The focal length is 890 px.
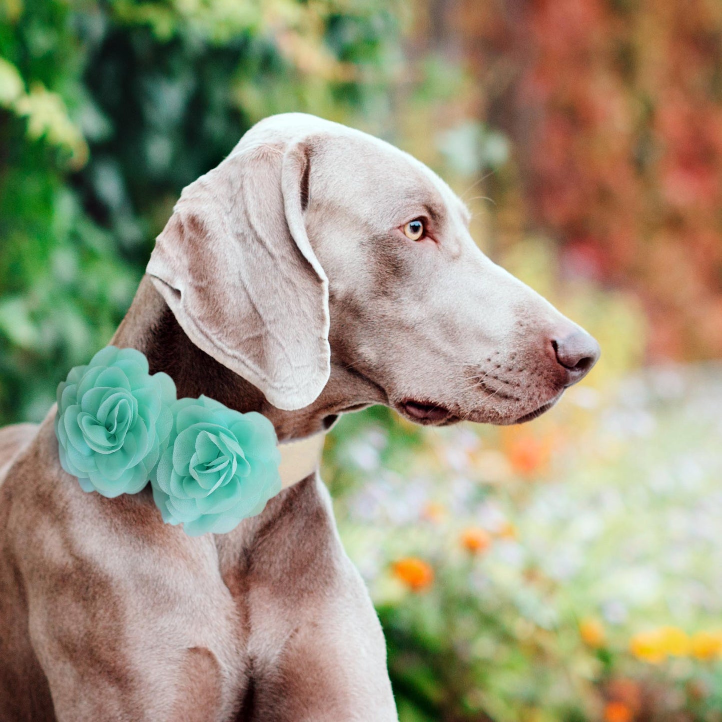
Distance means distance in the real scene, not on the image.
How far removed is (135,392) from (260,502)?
0.31 meters

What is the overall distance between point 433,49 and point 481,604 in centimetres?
552

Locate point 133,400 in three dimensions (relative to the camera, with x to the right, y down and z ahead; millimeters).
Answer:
(-417, 73, 1625)

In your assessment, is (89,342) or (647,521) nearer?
(89,342)

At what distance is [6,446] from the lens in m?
2.31

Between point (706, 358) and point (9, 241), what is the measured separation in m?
9.32

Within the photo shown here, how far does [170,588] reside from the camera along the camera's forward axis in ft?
5.42

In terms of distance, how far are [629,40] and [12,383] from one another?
355 inches

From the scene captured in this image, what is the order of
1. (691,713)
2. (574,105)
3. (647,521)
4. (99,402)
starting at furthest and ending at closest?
(574,105) > (647,521) > (691,713) > (99,402)

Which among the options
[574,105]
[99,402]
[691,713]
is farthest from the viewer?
[574,105]

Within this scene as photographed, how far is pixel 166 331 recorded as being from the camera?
5.81 feet

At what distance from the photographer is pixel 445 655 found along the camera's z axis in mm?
3166

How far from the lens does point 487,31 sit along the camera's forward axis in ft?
31.8

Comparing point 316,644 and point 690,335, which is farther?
point 690,335

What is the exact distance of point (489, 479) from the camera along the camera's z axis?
4.47 meters

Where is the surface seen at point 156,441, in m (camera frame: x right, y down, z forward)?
(-0.38, 0.15, 1.64)

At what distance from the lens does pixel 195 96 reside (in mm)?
4023

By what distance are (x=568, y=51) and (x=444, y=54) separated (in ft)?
10.7

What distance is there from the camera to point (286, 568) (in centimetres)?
177

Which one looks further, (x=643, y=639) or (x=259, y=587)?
(x=643, y=639)

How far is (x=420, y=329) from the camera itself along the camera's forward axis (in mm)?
1787

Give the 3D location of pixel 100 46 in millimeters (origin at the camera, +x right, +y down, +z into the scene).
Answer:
(-1113, -1344, 3791)

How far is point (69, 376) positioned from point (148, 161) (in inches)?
94.4
